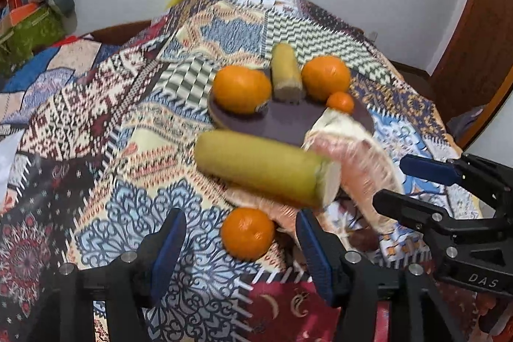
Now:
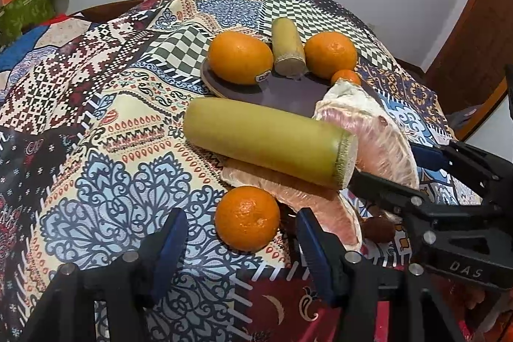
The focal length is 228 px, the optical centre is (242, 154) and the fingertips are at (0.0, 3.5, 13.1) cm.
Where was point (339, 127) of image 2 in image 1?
[324, 154]
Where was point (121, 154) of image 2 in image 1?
[143, 181]
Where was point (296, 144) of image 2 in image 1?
[285, 171]
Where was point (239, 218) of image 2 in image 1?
[241, 232]
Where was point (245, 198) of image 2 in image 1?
[245, 216]
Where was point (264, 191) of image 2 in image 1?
[260, 209]
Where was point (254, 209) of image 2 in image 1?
[252, 225]
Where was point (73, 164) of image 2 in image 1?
[101, 190]
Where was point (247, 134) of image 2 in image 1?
[246, 164]
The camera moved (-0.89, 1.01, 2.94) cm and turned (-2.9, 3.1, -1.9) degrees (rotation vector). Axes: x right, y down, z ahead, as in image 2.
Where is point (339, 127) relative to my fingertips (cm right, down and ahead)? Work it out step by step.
In image 1: (324, 154)
Lens distortion: too large to triangulate
Depth ≈ 11.6 cm
Right of the camera ≈ 5.3 cm
Down from the camera ≈ -1.5 cm
From the fingertips = (right, down, depth) - fingertips = (5.3, -1.5, 11.6) - (0.0, 3.5, 13.1) = (5.3, -5.0, -1.5) cm
If I closed now, would that point be between the fingertips? no
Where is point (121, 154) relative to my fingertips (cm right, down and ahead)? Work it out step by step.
In image 1: (143, 181)
Lens distortion: too large to triangulate
Depth ≈ 13.4 cm
Right of the camera ≈ -7.9 cm
Down from the camera ≈ 0.0 cm
From the fingertips = (right, down, depth) - fingertips = (-7.9, 0.0, 13.4) - (0.0, 3.5, 13.1) = (-7.9, -3.5, 0.3) cm
If I closed now, would that point be between the fingertips? no
